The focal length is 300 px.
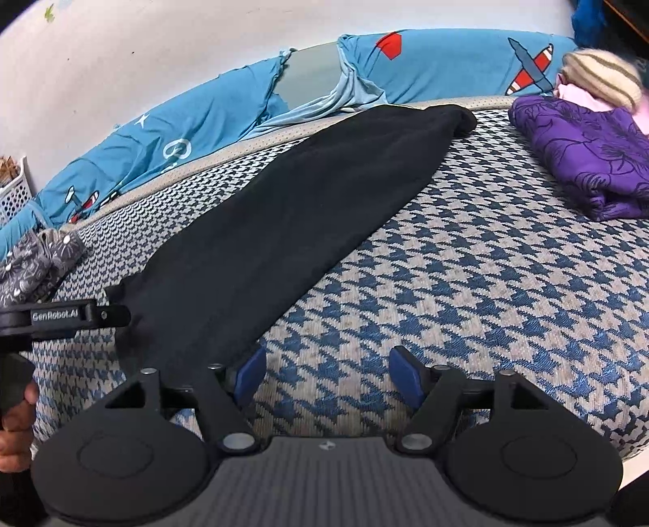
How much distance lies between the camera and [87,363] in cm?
23.2

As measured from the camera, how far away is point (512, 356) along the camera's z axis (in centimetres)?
14.0

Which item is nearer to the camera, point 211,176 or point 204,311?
point 204,311

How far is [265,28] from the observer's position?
0.457 meters

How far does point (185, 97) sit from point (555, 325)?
699 millimetres

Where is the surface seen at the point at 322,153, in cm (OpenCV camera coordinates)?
(-0.4, -15.0, 33.4)

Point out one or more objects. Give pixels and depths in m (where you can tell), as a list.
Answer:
- blue-and-beige houndstooth bed cover (466, 292): 0.181 m
- folded purple floral garment (588, 158)

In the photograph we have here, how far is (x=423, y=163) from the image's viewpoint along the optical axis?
296 millimetres

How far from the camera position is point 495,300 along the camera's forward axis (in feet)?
0.553

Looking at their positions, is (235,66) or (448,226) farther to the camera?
(235,66)

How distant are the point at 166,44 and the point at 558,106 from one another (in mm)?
769

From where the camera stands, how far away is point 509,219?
22.2 cm

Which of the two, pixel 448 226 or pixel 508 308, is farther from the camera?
pixel 448 226

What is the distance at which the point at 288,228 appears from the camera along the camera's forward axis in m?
0.269

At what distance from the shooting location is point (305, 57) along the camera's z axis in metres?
0.454

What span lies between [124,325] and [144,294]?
7.2 cm

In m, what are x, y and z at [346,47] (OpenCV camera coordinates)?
(0.037, -0.433, 0.435)

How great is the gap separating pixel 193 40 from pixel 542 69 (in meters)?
0.755
